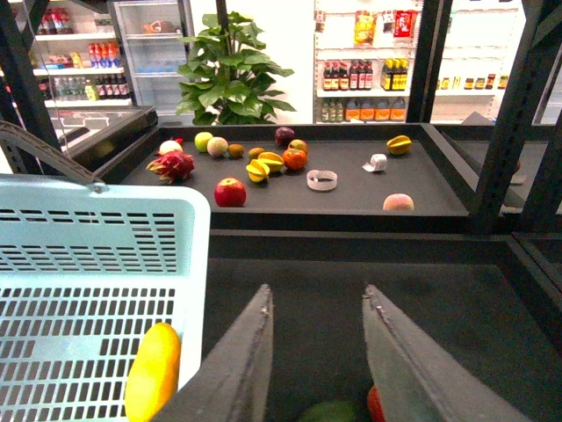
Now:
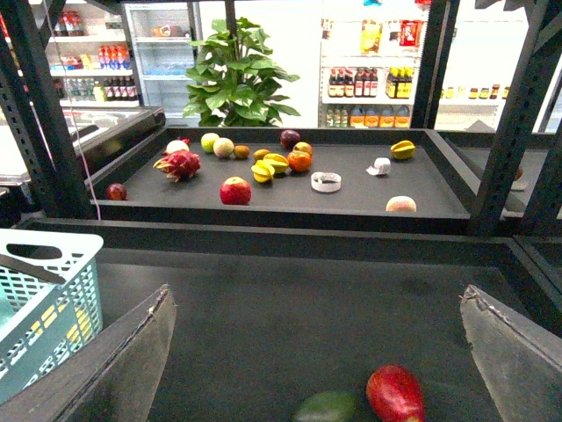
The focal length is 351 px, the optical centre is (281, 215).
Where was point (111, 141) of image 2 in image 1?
[103, 143]
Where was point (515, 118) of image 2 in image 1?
[514, 114]
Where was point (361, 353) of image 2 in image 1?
[361, 359]
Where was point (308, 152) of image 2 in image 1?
[303, 150]
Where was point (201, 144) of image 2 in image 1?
[195, 144]
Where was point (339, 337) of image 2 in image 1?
[338, 342]
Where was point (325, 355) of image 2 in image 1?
[324, 362]
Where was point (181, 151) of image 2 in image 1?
[174, 152]
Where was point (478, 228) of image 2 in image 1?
[476, 225]
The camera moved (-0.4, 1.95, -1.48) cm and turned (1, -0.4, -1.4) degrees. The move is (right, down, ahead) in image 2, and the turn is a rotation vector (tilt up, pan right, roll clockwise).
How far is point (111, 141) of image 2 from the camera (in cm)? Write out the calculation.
Match in image 1: (103, 143)
Lens distortion: small
Corrected for the turn = (103, 143) rotated by (-1, 0.4, 1.4) degrees = (108, 145)
Parallax in y = 145 - 141 = 4 px, too small to triangulate
Estimated depth ≈ 122.9 cm
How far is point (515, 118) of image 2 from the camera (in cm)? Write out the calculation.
Match in image 1: (514, 114)
Lens distortion: small
Corrected for the turn = (514, 114) rotated by (-1, 0.4, 1.4) degrees = (519, 126)
Parallax in y = 126 - 118 = 8 px, too small to triangulate
Estimated depth ≈ 69.4 cm
